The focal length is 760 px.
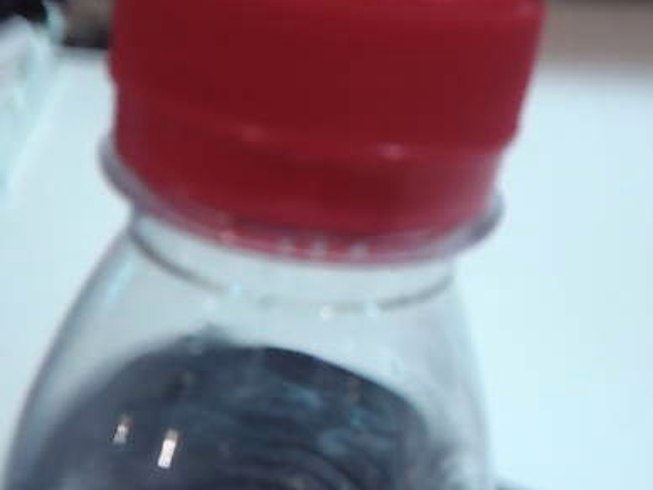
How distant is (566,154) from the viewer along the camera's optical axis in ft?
1.412

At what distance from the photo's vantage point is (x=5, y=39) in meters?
0.641

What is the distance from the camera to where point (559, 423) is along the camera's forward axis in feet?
1.018

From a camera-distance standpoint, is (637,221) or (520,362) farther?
(637,221)

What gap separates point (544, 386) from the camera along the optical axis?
1.063 ft

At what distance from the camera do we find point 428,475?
0.687 ft

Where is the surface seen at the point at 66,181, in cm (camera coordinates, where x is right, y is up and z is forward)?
(-17.4, 4.3, 50.7)

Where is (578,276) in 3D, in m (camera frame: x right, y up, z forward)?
(0.118, -0.015, 0.364)

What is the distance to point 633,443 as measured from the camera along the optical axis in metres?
0.299

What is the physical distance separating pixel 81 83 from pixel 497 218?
14.71 inches

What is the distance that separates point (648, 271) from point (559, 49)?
20.6 cm

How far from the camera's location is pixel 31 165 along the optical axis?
20.89 inches

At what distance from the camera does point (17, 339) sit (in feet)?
1.323

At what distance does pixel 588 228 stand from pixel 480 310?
0.246 ft

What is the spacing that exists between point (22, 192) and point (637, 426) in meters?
0.396

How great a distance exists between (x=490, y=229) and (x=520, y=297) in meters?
0.043

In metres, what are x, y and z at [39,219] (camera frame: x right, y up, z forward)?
(-0.182, 0.016, 0.482)

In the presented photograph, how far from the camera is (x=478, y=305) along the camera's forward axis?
363mm

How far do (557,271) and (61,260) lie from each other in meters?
0.277
